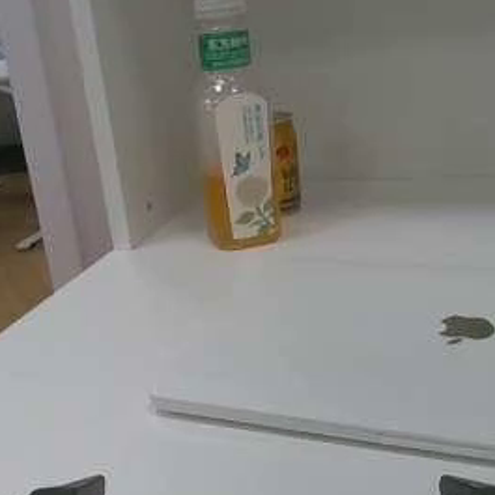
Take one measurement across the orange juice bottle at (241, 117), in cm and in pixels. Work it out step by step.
Physical span ≈ 5.7 cm
Edges: (199, 122), (270, 115)
Span in pixels = √((270 − 199)² + (122 − 115)²) = 71 px
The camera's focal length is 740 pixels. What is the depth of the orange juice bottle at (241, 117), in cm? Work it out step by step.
Distance = focal length × physical span ÷ span in pixels = 740 × 5.7 ÷ 71 = 59.4 cm
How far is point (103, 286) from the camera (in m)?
0.580
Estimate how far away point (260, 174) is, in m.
0.606
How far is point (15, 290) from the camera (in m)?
2.772
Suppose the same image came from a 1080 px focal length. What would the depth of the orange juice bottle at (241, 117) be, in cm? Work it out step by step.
Distance = focal length × physical span ÷ span in pixels = 1080 × 5.7 ÷ 71 = 86.7 cm
